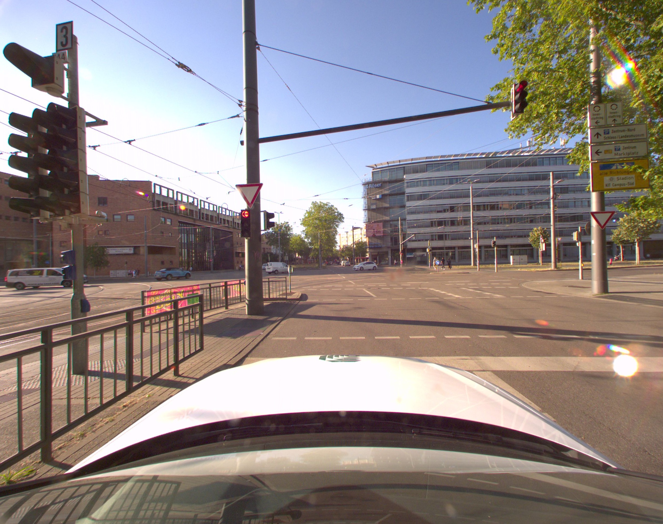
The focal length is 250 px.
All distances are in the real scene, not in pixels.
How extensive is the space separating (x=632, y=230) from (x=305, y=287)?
35.4 meters

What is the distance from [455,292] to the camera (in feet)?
38.3

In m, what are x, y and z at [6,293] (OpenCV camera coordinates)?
(-25.74, 2.56, 19.34)

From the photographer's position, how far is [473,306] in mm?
8233

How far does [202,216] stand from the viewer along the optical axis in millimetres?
76954

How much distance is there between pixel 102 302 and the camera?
12073 mm

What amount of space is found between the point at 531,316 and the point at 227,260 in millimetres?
79815

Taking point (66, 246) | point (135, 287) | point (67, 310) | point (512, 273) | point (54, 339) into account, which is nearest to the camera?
point (54, 339)

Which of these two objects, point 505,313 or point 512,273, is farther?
point 512,273

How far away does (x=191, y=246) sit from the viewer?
63838mm

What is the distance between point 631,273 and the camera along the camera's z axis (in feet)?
62.0

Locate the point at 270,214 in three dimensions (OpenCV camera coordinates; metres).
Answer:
(-2.03, -1.42, 7.67)

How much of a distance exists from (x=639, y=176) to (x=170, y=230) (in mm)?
70829

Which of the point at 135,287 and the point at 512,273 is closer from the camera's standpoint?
the point at 135,287

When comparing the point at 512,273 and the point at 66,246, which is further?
the point at 66,246

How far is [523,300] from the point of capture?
906 centimetres

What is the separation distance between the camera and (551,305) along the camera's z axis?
8101mm

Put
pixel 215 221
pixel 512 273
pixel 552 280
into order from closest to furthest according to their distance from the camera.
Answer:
pixel 552 280 < pixel 512 273 < pixel 215 221

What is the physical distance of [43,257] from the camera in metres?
45.8

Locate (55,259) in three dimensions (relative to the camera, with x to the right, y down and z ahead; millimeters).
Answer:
(-57503, -171, 50870)

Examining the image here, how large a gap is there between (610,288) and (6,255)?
90740mm

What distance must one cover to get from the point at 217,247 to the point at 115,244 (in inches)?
891

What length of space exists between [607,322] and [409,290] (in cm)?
740
